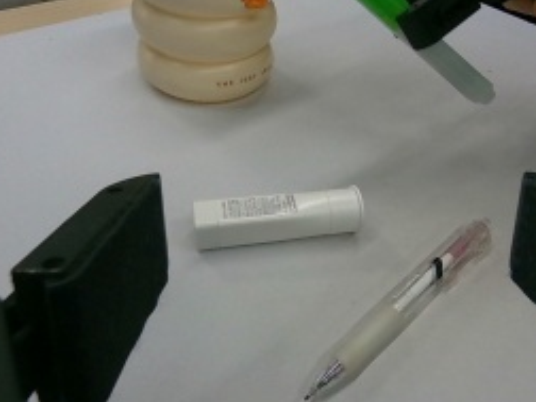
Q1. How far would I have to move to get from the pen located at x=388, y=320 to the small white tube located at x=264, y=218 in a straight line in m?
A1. 0.078 m

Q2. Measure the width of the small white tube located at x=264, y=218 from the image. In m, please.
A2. 0.023 m

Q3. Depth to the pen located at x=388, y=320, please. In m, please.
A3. 0.221 m

